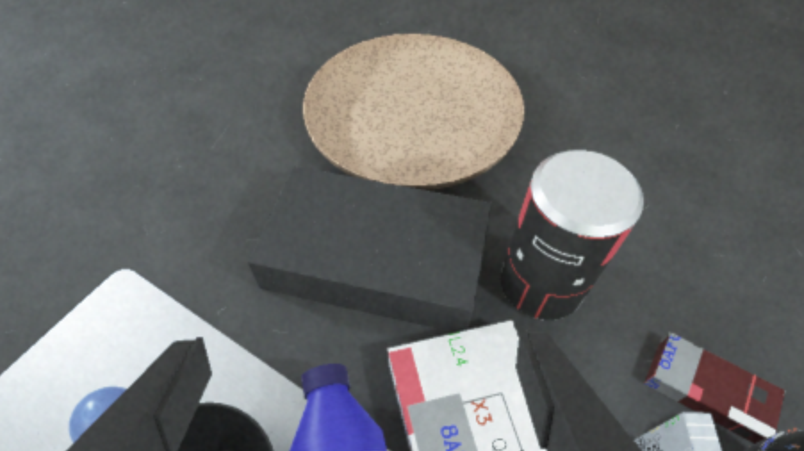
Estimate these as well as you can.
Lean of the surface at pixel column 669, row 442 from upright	0°
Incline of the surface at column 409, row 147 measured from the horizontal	0°
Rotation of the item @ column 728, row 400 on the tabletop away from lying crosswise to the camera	33°
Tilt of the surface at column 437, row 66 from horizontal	22°
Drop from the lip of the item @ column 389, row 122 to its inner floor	1 in
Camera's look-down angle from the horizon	55°
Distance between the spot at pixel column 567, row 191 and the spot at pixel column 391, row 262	5 in
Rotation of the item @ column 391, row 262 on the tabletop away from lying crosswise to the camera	14°
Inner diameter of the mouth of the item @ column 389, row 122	8 in
